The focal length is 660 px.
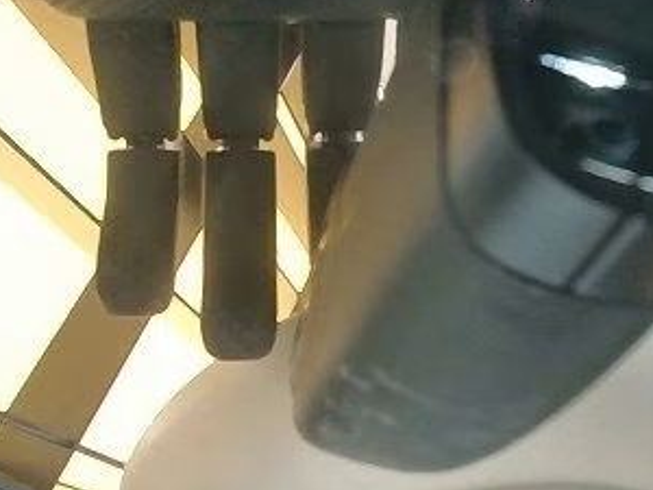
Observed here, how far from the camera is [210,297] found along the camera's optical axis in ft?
0.38

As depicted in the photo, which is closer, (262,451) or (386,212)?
(386,212)

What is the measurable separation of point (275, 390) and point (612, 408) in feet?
0.19

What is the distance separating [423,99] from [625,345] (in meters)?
0.04

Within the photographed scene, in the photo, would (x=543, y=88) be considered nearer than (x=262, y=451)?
Yes

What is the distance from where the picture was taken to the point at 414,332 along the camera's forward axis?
0.07m

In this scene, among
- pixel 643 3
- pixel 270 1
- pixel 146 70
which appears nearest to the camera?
pixel 643 3

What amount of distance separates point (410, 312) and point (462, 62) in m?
0.03

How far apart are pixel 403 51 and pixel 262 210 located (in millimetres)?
58

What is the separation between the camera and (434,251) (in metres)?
0.07

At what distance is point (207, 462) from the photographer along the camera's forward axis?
0.12 meters

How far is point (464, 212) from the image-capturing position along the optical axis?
0.06m

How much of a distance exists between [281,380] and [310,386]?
2.4 centimetres

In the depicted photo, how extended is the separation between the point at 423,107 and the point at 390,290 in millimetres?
21

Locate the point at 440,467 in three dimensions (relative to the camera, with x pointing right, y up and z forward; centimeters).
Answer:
(1.7, -3.3, 10.2)

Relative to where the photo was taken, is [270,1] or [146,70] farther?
[146,70]

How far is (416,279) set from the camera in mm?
70

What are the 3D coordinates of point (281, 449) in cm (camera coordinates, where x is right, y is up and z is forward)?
(-0.8, -3.6, 12.0)

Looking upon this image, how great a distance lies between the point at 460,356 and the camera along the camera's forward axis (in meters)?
0.08

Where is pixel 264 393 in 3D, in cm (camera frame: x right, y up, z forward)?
(-1.2, -2.7, 12.1)

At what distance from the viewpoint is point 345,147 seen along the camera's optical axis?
113 mm

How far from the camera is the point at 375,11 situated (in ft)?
0.24

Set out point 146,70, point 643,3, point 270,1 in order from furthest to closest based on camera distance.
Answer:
point 146,70 → point 270,1 → point 643,3
